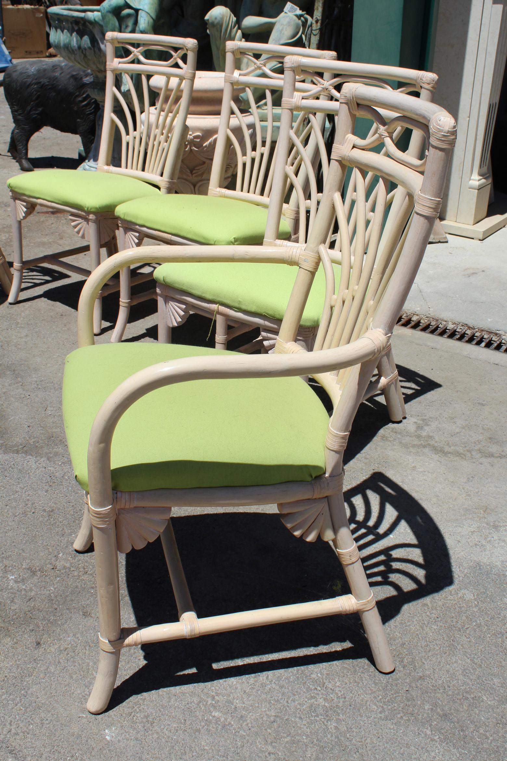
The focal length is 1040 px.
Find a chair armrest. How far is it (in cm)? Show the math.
Pixel: (202, 373)
Edge pixels: (90, 434), (378, 329)
Apparent size = √((378 − 90)² + (434 − 329)²) = 307 px
Physical size ≈ 51.0 cm
Depth = focal length × physical size / apparent size = 1040 × 51.0 / 307 = 172.8 cm
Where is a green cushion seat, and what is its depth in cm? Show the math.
Pixel: (193, 424)
Edge pixels: (63, 403), (323, 444)
Apparent size = √((323 − 63)² + (444 − 403)²) = 263 px
Physical size ≈ 48.0 cm
Depth = focal length × physical size / apparent size = 1040 × 48.0 / 263 = 189.8 cm
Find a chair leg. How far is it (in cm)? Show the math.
Pixel: (106, 612)
Edge pixels: (100, 712), (112, 514)
Apparent size = √((112 − 100)² + (712 − 514)²) = 198 px
Physical size ≈ 36.0 cm
Depth = focal length × physical size / apparent size = 1040 × 36.0 / 198 = 189.1 cm
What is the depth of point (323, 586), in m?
2.264
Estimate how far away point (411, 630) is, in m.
2.152
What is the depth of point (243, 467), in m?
1.822
